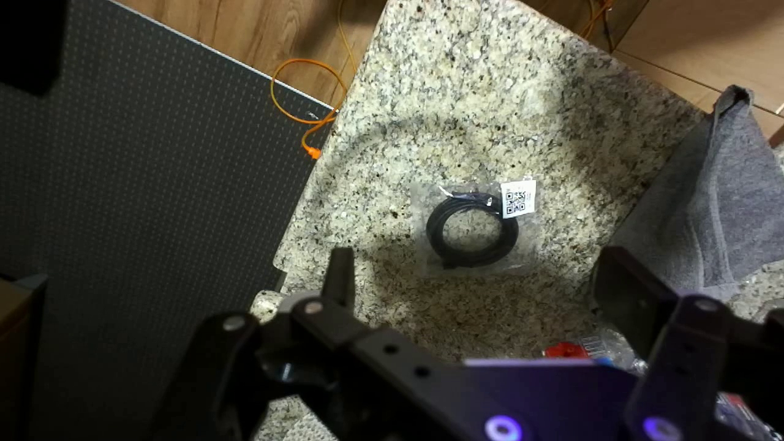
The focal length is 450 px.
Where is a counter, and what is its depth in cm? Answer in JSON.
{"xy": [466, 67], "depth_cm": 56.2}
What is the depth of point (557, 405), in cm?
8.5
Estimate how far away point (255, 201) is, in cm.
164.8
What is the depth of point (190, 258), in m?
1.784
